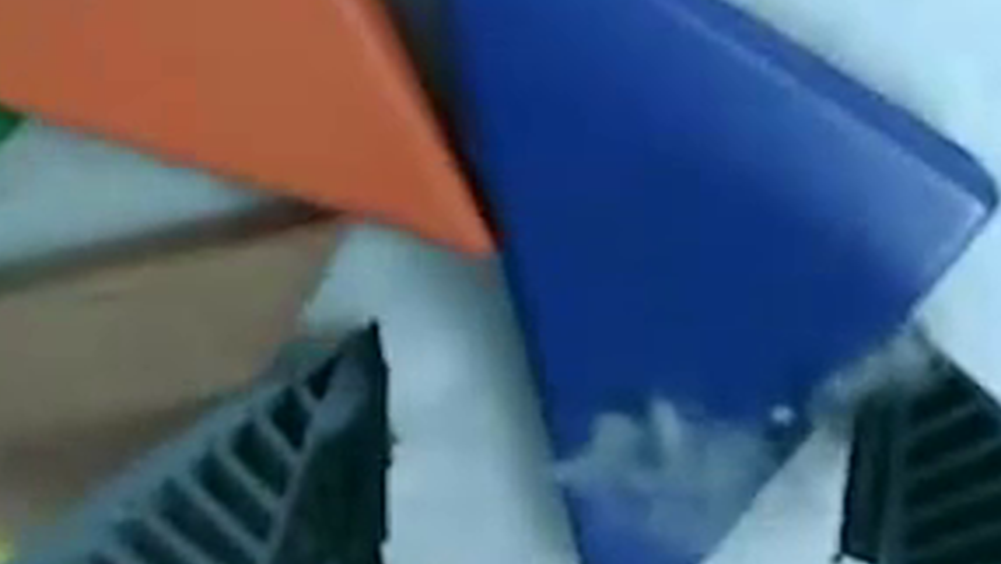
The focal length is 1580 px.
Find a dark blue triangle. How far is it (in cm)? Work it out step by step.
Location: (670, 194)
Endpoints: (498, 238), (919, 118)
Size in the image = sqrt((919 - 498)^2 + (238 - 118)^2) = 438 px
Actual size ≈ 2.8 cm
Distance from the camera = focal length * actual size / size in the image = 1580 * 2.8 / 438 = 10.1 cm
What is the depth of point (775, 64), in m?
0.098
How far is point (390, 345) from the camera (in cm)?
11.6
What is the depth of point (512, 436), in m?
0.119
